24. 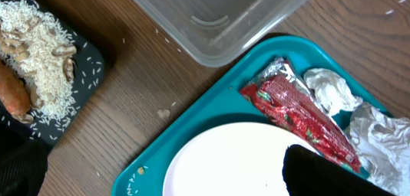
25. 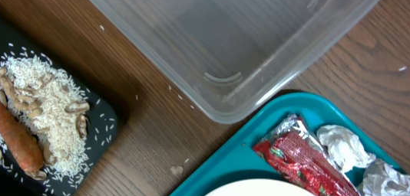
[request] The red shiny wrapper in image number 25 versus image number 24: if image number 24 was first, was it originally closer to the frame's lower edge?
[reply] no
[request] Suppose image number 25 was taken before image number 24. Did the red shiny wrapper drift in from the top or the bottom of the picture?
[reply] the bottom
